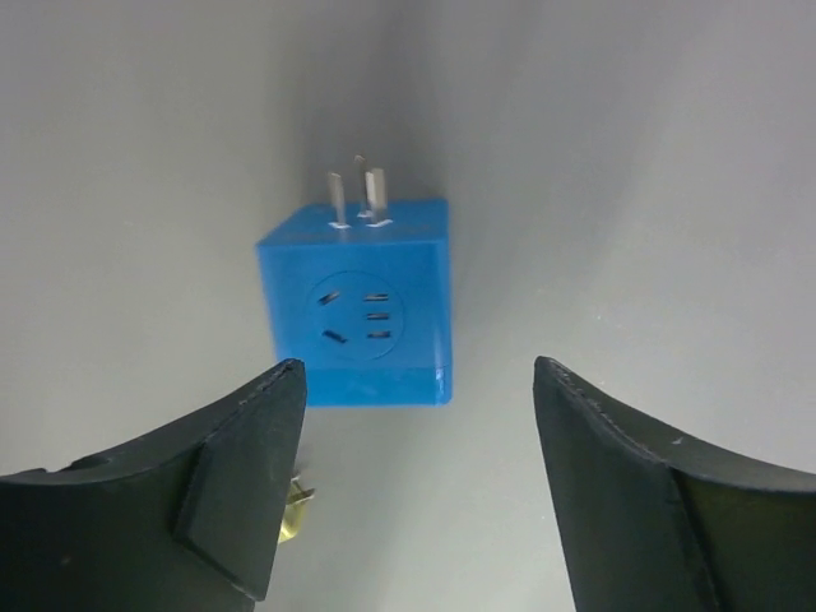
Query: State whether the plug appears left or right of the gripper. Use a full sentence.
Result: To bring the tool in line with the plug, nudge it left.
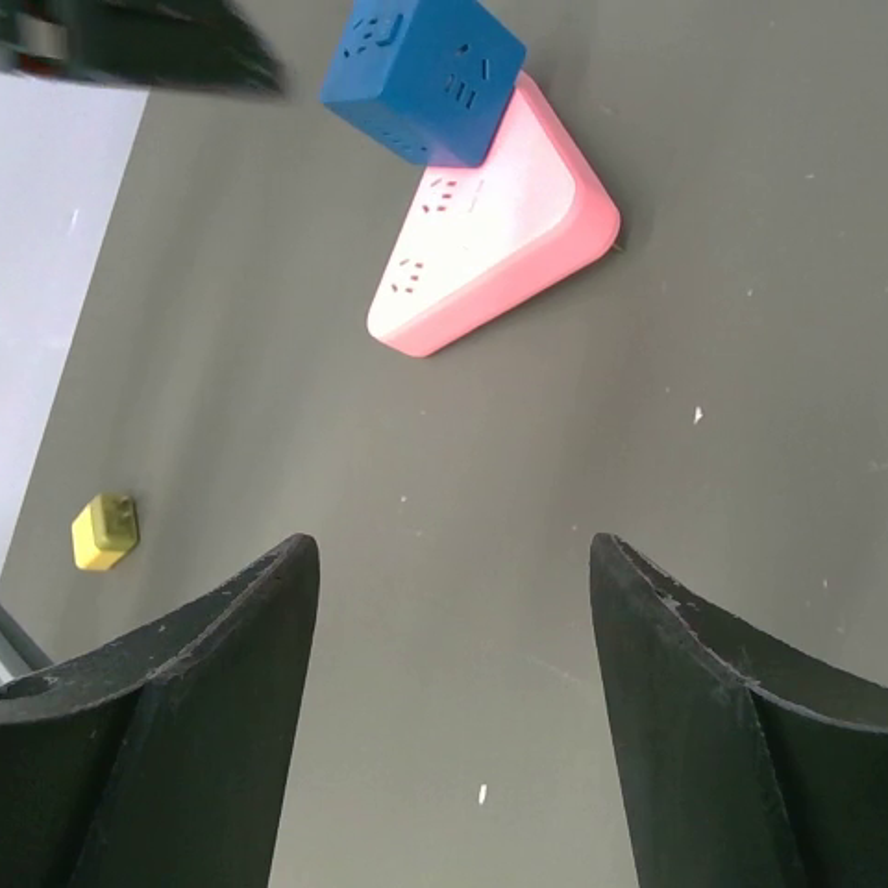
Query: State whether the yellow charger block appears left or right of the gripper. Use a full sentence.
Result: To bring the tool in line with the yellow charger block, nudge it left.
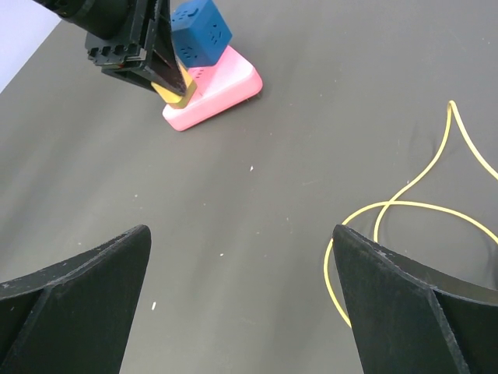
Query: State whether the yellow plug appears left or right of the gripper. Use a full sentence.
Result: To bring the tool in line with the yellow plug, nudge it left.
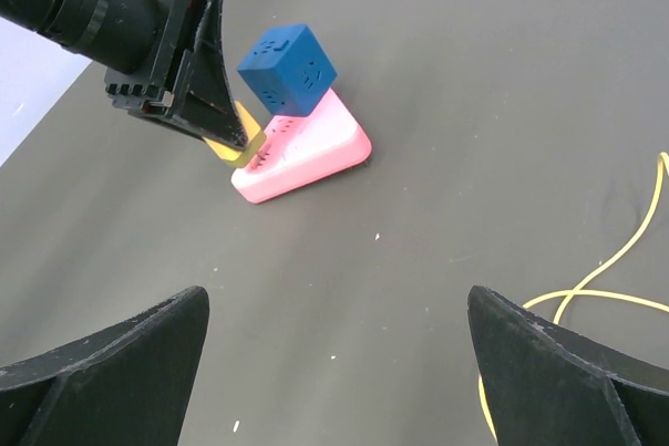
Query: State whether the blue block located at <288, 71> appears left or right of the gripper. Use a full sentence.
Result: To bring the tool in line with the blue block located at <288, 71>, nudge it left.
